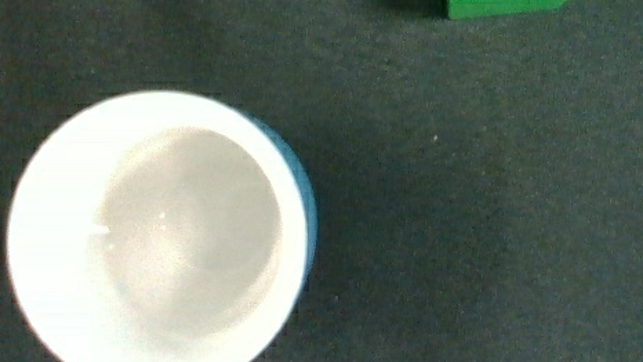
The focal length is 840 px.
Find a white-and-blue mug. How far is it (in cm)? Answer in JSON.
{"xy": [156, 238], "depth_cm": 21.3}
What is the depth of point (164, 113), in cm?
17.4
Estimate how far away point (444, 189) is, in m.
0.229
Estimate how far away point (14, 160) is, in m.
0.228
